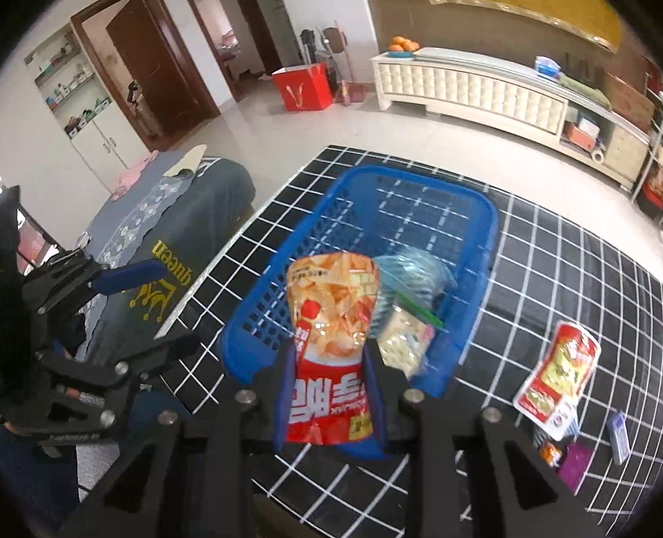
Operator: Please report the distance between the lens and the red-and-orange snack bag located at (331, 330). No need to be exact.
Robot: 11 cm
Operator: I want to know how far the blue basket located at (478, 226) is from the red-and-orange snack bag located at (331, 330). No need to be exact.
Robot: 21 cm
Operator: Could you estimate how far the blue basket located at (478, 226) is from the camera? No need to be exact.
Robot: 24 cm
